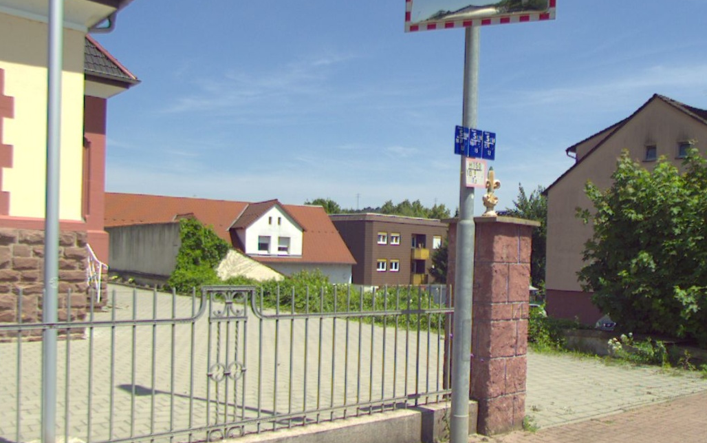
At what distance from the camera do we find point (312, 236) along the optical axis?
157ft

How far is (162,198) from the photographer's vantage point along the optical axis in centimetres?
4577

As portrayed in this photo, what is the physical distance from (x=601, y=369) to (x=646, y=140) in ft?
103

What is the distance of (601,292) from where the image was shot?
36.8 feet

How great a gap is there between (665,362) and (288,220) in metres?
36.7

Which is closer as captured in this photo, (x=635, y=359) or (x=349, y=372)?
(x=349, y=372)

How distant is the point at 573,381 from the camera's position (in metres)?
8.18

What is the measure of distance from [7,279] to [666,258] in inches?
408

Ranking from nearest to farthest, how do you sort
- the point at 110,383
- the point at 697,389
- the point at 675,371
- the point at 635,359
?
the point at 110,383 → the point at 697,389 → the point at 675,371 → the point at 635,359

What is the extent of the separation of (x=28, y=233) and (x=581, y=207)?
9.43 meters

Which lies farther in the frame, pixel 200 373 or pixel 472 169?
pixel 200 373

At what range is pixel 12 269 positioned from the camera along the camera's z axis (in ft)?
35.7

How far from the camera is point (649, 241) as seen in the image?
11.6 m

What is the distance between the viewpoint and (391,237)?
74.1m

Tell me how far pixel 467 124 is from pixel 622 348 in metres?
6.58

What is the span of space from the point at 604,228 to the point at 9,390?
372 inches

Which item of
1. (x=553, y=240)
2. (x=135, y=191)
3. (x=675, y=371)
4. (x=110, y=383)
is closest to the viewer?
(x=110, y=383)

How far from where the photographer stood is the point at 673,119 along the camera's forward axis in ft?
119

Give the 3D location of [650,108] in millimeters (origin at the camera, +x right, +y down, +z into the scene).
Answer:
(16087, -5837, 37162)

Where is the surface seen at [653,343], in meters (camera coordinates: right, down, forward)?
(4.53, 1.77, 10.16)

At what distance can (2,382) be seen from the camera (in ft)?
23.2

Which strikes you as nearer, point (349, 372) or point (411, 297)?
point (411, 297)

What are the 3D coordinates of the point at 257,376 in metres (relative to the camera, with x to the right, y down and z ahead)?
(-1.13, 1.76, 7.98)
